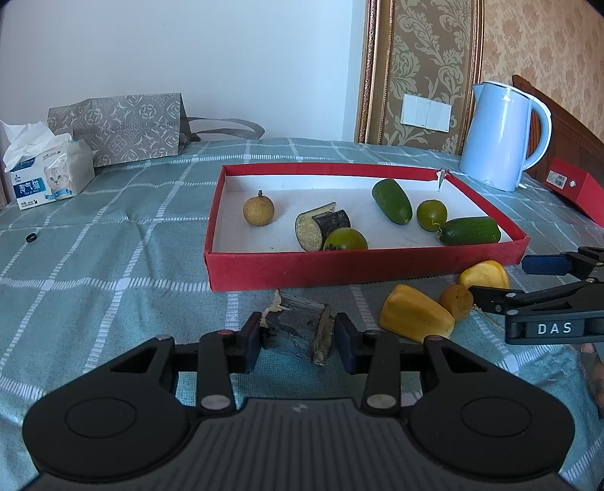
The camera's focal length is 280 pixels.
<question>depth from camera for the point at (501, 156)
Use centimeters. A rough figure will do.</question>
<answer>About 46 centimeters</answer>
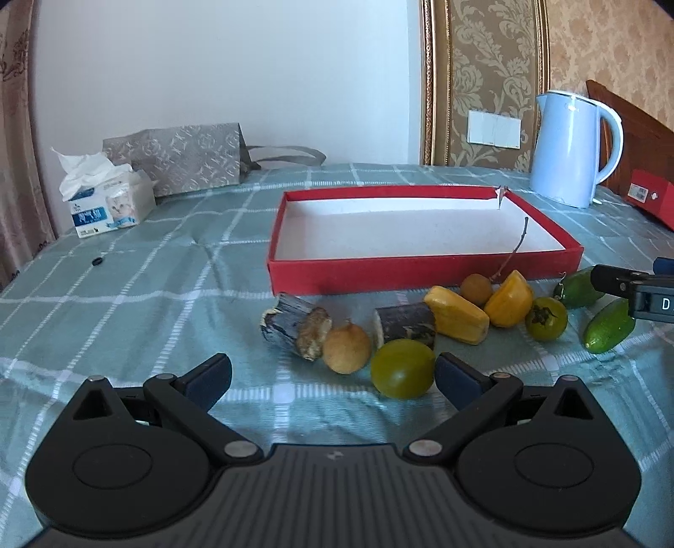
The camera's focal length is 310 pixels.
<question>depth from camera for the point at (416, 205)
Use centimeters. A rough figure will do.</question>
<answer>About 40 centimeters</answer>
